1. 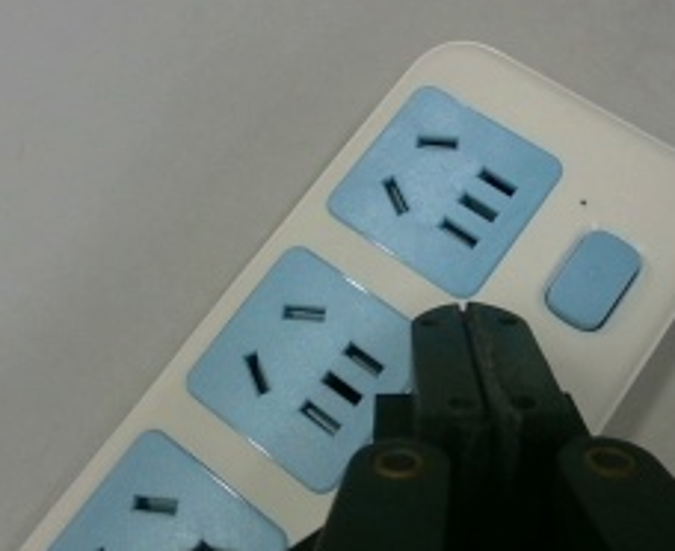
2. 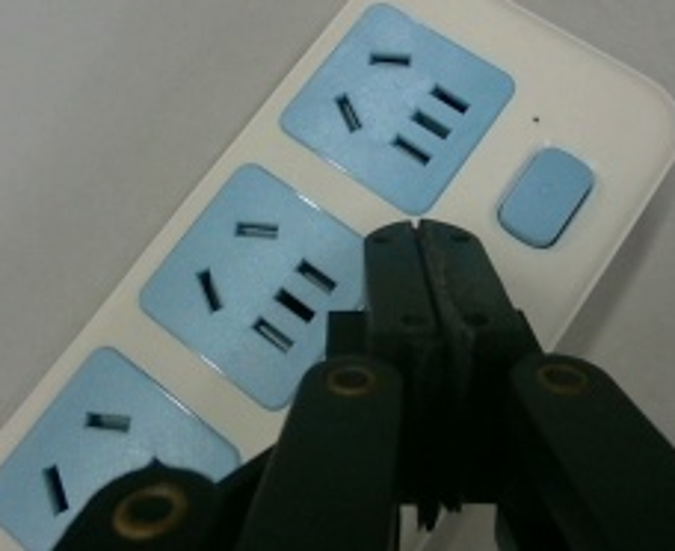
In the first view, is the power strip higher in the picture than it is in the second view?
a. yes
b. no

b. no

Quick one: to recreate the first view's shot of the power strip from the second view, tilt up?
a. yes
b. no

a. yes

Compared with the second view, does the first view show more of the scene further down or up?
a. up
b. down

a. up

